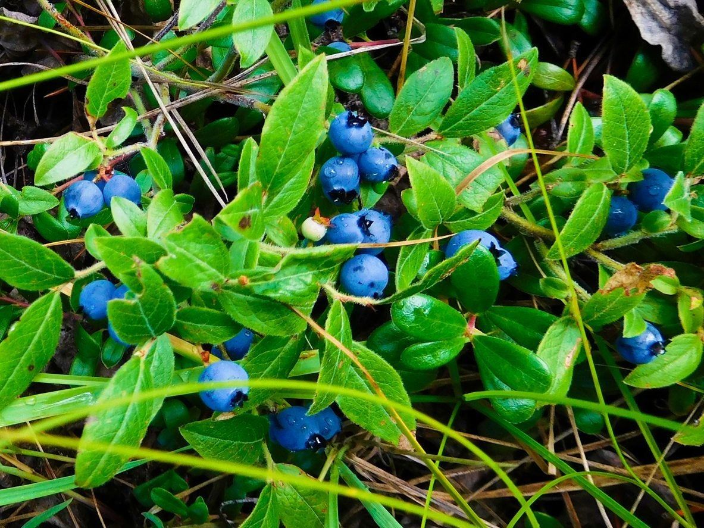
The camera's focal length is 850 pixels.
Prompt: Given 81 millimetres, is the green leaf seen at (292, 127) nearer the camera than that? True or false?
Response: False.

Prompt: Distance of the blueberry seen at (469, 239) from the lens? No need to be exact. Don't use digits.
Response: One hundred fifty-five millimetres.

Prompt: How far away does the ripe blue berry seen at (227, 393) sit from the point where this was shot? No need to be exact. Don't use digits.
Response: One hundred thirty-six millimetres.

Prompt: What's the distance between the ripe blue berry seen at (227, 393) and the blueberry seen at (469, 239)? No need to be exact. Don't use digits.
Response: Fifty-two millimetres.

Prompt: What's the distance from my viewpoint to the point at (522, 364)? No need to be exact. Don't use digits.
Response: One hundred fifty-two millimetres.

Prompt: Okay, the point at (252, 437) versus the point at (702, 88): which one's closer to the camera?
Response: The point at (252, 437).

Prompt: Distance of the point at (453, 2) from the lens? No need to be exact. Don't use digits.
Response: One hundred ninety-seven millimetres.

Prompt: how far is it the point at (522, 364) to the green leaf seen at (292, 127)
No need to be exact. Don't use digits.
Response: Fifty-nine millimetres.

